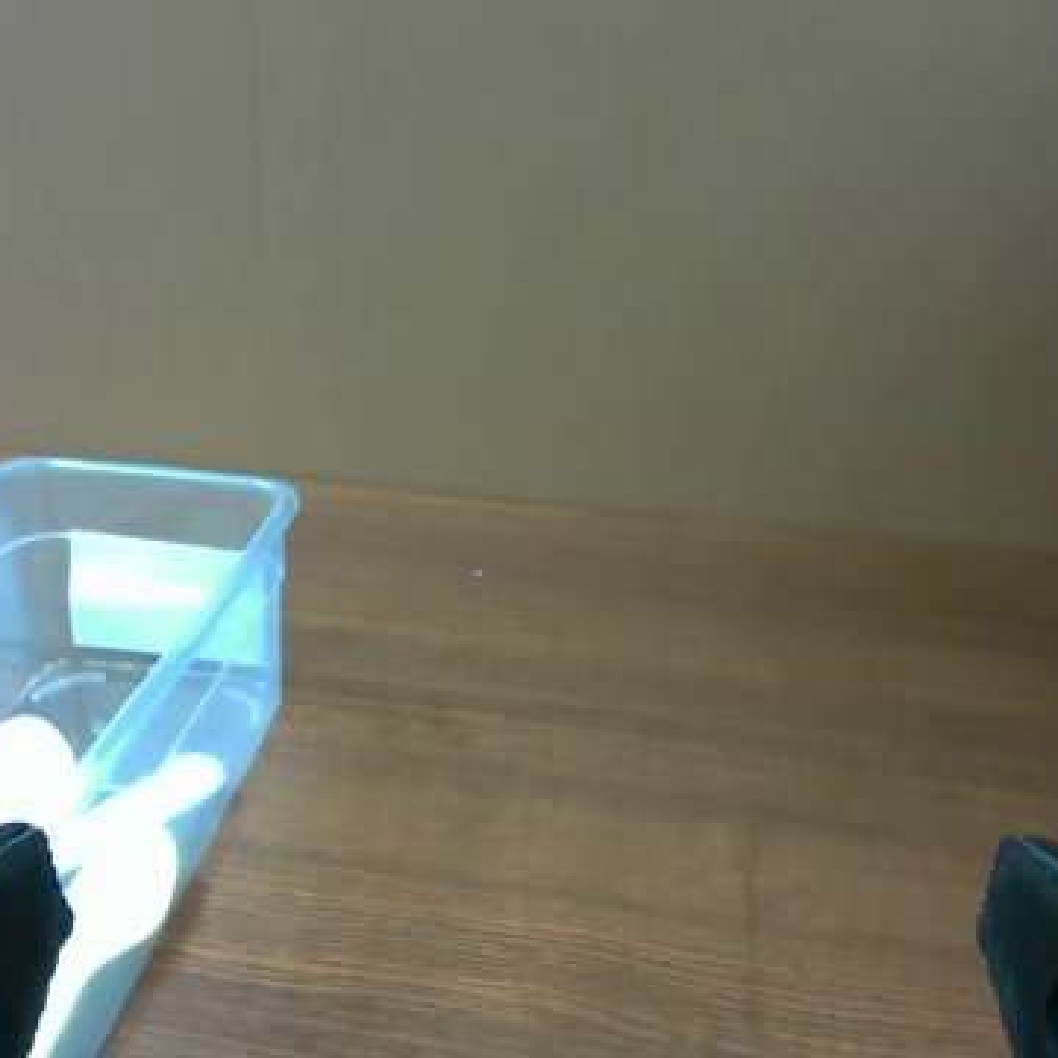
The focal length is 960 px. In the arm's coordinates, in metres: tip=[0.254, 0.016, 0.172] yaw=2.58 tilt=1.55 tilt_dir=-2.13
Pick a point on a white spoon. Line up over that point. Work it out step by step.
White spoon: at (121, 891)
Where the gripper would land: below the picture
Gap right in the picture ≈ -0.116 m
Gap up in the picture ≈ 0.153 m
Picture right, in the arm's axes = (cos(yaw), sin(yaw)) = (cos(2.58), sin(2.58)) = (-0.846, 0.533)
Picture up, in the arm's axes = (-sin(yaw), cos(yaw)) = (-0.533, -0.846)
Move = gap right * picture right + gap up * picture up = -0.116 * (-0.846, 0.533) + 0.153 * (-0.533, -0.846) = (0.017, -0.191) m
New position = tip + move = (0.254, 0.016) + (0.017, -0.191) = (0.271, -0.175) m
Distance to move = sqrt(0.017^2 + (-0.191)^2) = 0.192 m
Lined up before the move (within 0.02 m)? 0.192 >= 0.02, so no
